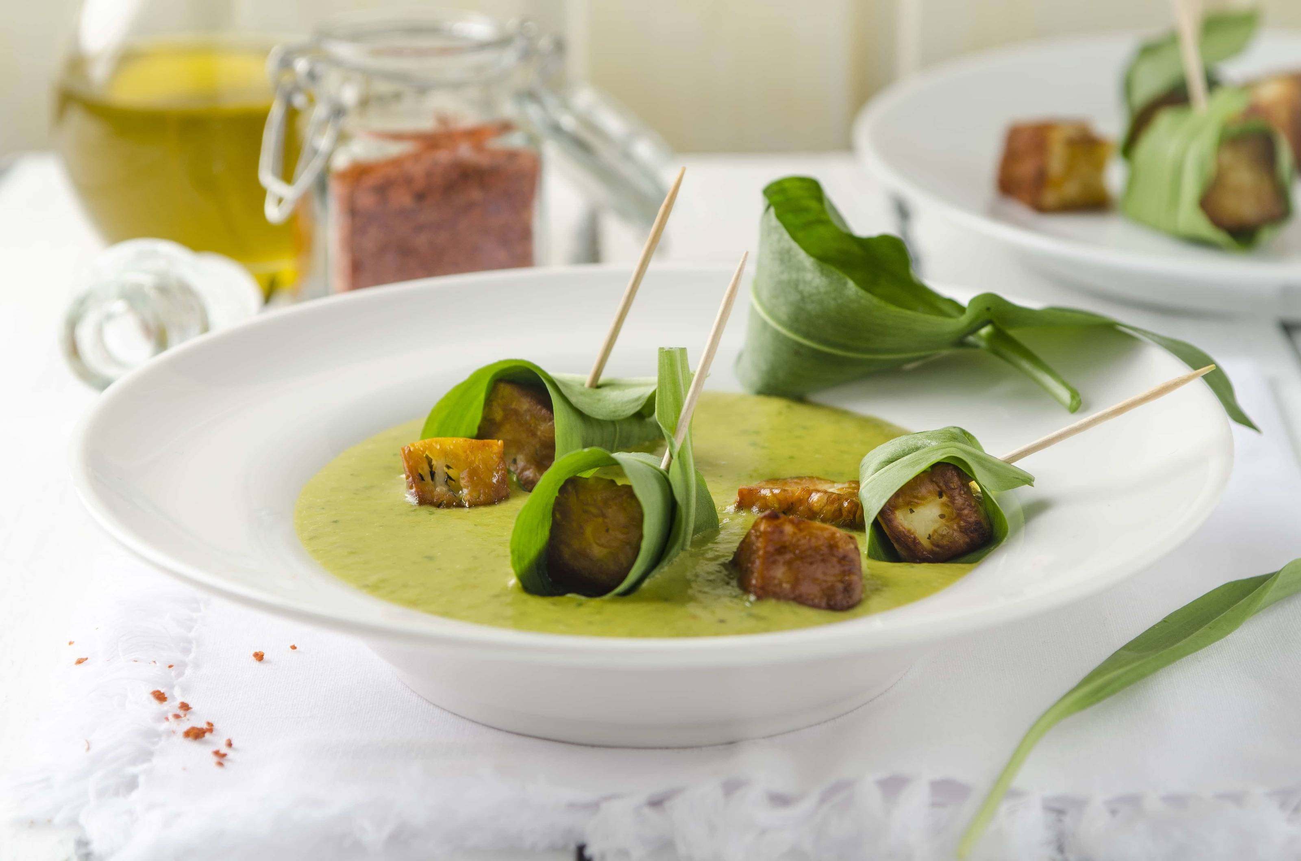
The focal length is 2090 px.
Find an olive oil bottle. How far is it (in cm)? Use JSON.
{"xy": [177, 150], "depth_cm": 59.7}
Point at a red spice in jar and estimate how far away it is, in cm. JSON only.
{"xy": [431, 206], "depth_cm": 57.9}
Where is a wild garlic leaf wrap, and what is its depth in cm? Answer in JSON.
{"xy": [885, 310], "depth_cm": 47.8}
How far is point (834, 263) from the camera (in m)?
0.488
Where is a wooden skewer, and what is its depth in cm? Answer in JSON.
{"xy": [634, 283], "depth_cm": 45.3}
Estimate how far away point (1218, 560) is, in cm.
45.5
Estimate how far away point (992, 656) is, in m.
0.418
